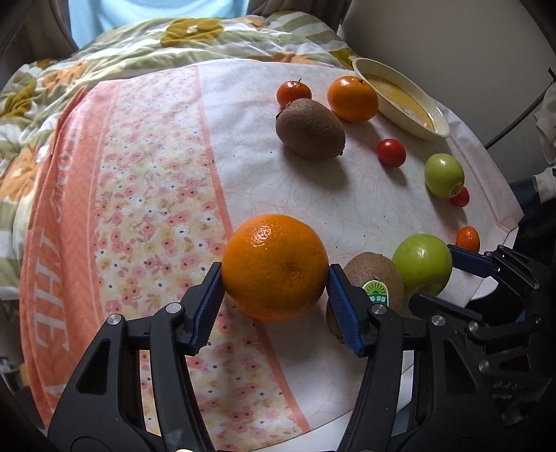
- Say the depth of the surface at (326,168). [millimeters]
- roughly 185mm
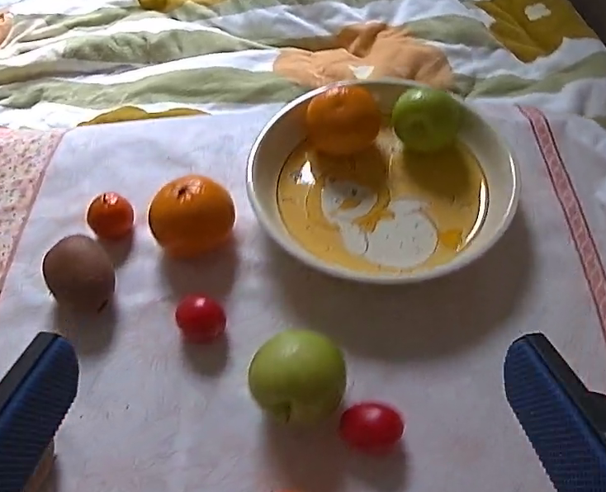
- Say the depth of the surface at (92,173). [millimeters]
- roughly 426mm
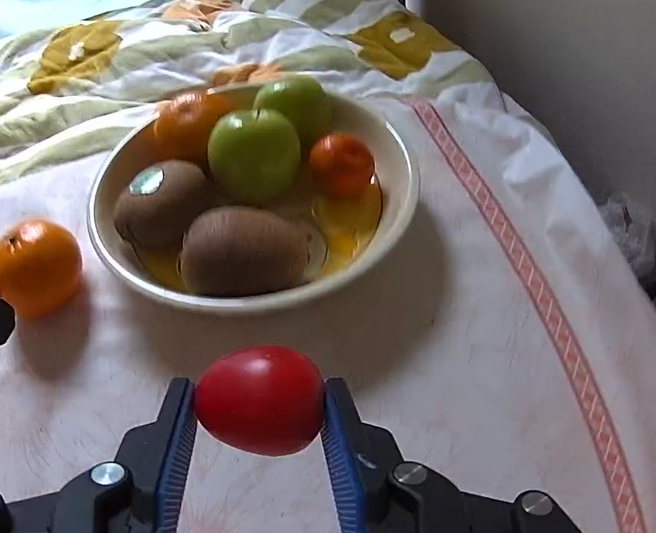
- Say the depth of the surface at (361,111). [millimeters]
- roughly 284mm
